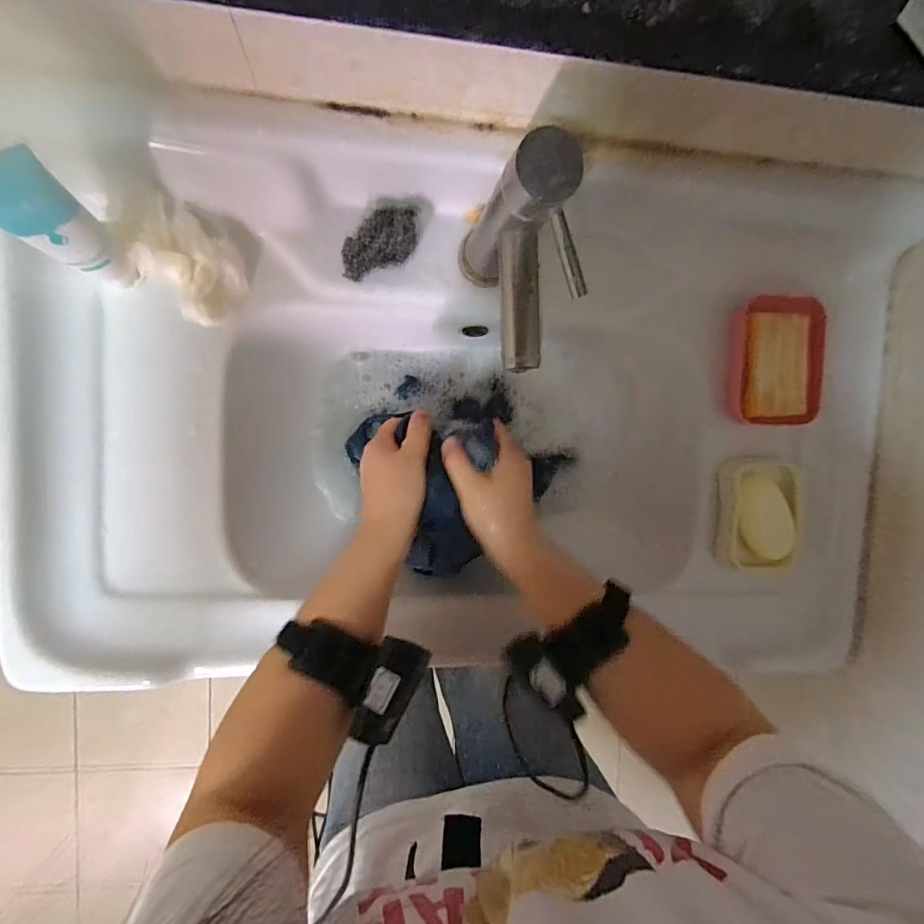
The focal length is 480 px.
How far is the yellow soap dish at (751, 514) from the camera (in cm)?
50.0
